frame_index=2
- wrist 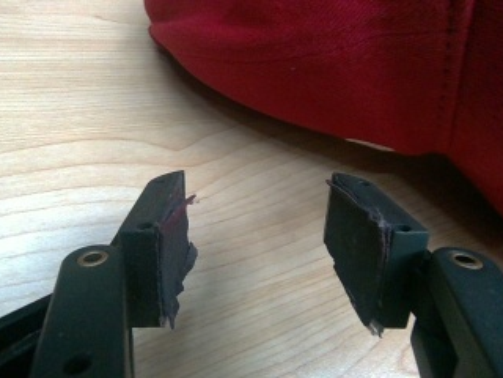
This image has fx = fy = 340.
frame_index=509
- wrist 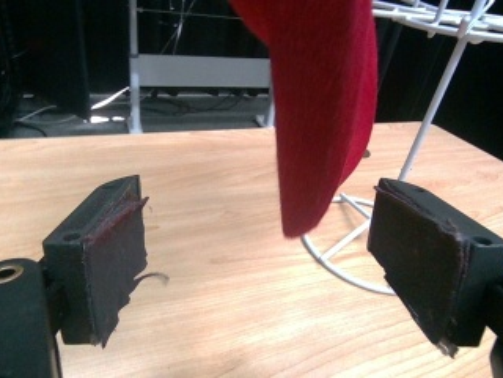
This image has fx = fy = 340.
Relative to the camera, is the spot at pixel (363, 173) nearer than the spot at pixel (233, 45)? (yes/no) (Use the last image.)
Yes.

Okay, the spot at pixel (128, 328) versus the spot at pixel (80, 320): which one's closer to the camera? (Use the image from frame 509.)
spot at pixel (80, 320)

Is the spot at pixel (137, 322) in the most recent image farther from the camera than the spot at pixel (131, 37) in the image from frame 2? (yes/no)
Yes.

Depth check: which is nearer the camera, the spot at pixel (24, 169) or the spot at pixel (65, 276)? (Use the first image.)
spot at pixel (65, 276)

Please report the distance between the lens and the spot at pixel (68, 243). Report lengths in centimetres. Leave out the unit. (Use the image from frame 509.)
6

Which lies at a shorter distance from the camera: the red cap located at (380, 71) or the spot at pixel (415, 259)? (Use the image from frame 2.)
spot at pixel (415, 259)

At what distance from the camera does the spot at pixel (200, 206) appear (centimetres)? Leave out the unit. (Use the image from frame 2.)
14

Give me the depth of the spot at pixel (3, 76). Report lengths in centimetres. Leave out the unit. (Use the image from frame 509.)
142

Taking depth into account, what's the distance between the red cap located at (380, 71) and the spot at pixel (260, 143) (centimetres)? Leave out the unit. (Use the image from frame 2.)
7

